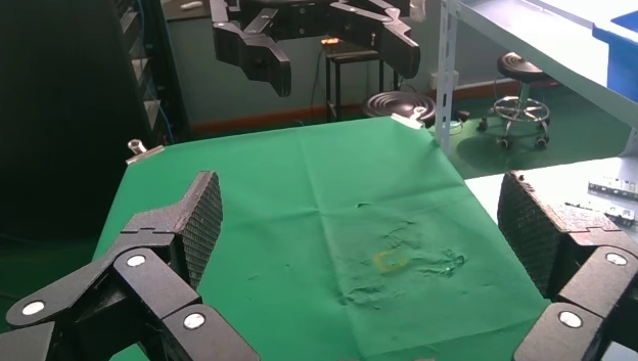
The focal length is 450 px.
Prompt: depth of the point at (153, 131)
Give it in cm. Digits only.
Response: 197

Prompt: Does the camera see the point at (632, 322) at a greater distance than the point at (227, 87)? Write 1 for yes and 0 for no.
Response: 0

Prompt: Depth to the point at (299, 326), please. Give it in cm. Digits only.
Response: 54

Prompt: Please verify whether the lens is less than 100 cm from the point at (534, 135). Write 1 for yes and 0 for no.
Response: 0

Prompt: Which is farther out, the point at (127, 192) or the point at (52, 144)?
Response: point at (52, 144)

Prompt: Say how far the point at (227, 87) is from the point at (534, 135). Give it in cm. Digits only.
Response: 176

